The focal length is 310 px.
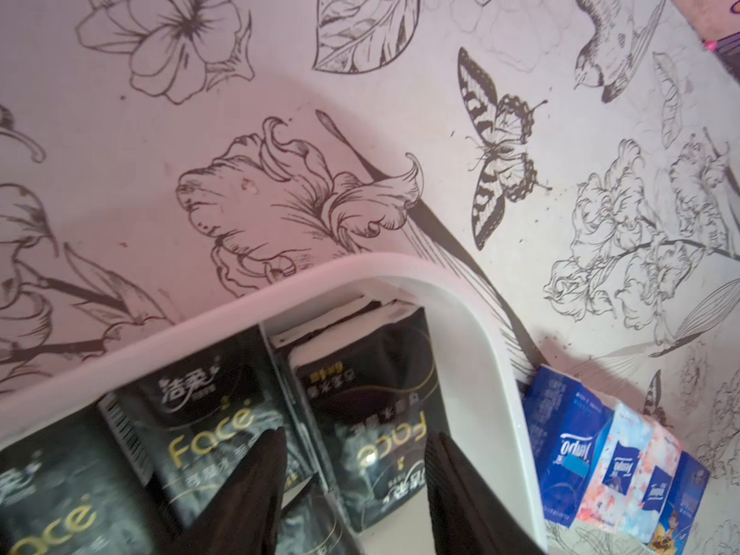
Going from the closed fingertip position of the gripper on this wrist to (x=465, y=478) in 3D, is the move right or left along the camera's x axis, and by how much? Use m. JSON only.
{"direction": "right", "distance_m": 0.026}

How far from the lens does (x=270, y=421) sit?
11.0 cm

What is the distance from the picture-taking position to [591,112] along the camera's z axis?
0.203m

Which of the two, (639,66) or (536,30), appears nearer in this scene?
(536,30)

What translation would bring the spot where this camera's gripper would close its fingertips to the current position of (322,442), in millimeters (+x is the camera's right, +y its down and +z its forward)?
(-11, 0, 2)

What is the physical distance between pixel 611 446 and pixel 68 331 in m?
0.282

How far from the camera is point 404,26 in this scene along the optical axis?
14.4 centimetres

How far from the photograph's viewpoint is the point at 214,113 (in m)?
0.115

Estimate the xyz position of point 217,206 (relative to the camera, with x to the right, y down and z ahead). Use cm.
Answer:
(-6.0, -2.6, 11.9)

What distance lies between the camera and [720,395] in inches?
12.71

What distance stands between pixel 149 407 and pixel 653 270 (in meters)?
0.331

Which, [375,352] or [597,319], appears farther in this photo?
[597,319]

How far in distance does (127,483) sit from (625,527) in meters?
0.286

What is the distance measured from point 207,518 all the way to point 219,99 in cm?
12.4

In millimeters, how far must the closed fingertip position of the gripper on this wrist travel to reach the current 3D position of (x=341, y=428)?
8

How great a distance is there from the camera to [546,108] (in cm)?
18.6

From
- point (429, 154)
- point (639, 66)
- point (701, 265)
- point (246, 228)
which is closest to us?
point (246, 228)

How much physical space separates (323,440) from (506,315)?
135mm

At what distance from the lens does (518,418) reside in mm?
105

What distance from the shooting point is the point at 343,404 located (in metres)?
0.095

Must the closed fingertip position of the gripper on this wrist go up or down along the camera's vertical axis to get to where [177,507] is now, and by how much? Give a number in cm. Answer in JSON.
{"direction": "down", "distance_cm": 2.1}

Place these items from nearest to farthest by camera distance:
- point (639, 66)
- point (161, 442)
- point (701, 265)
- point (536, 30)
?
point (161, 442) < point (536, 30) < point (639, 66) < point (701, 265)

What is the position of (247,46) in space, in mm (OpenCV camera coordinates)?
(-48, -83, 117)

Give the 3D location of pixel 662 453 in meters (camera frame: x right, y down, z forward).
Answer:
(0.203, 0.114, 0.226)

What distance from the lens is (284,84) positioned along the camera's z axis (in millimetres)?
124

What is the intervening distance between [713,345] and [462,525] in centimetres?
38.5

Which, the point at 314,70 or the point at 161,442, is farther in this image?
the point at 314,70
